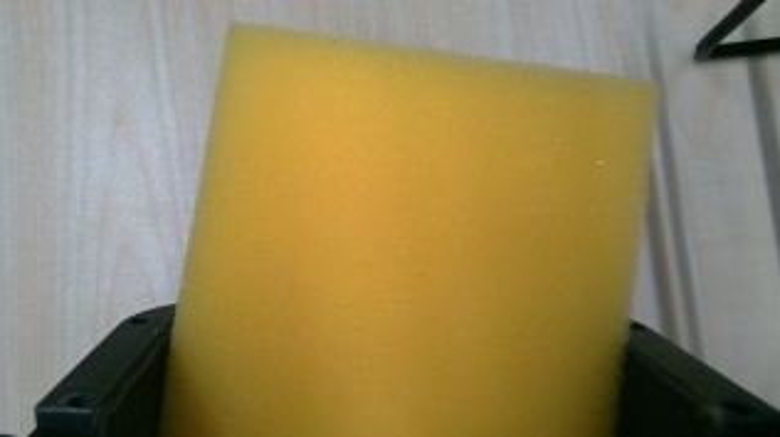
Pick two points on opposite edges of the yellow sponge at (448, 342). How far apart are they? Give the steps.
Physical size: about 6.7 cm
Edges: (178, 306), (618, 365)
Size in pixels = sqrt((618 - 178)^2 + (365 - 306)^2) = 444 px
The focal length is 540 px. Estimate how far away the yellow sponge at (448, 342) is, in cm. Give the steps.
Depth = focal length * physical size / size in pixels = 540 * 6.7 / 444 = 8.1 cm
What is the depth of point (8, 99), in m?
0.162
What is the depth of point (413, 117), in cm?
7.4
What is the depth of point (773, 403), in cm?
14.7
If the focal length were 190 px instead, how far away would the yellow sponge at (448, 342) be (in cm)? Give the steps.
Depth = focal length * physical size / size in pixels = 190 * 6.7 / 444 = 2.9 cm
